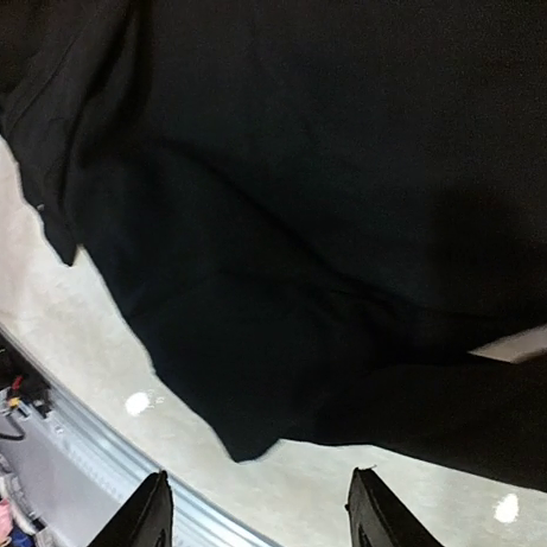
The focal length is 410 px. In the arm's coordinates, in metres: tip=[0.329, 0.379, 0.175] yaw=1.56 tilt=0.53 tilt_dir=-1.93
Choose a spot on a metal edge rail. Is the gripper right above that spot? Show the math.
Metal edge rail: at (204, 528)
Going straight down, the gripper lands at: (385, 317)
Gap right in the picture ≈ -0.167 m
Gap up in the picture ≈ -0.280 m
Picture right, in the arm's axes = (cos(yaw), sin(yaw)) = (cos(1.56), sin(1.56)) = (0.011, 1.000)
Picture up, in the arm's axes = (-sin(yaw), cos(yaw)) = (-1.000, 0.011)
Move = gap right · picture right + gap up · picture up = -0.167 · (0.011, 1.000) + (-0.280) · (-1.000, 0.011) = (0.278, -0.170) m
Target = tip + move = (0.329, 0.379) + (0.278, -0.170) = (0.607, 0.209) m
Length of the move = √(0.278² + (-0.170)²) = 0.326 m
Lined up (within 0.02 m)? 0.326 ≥ 0.02, so no
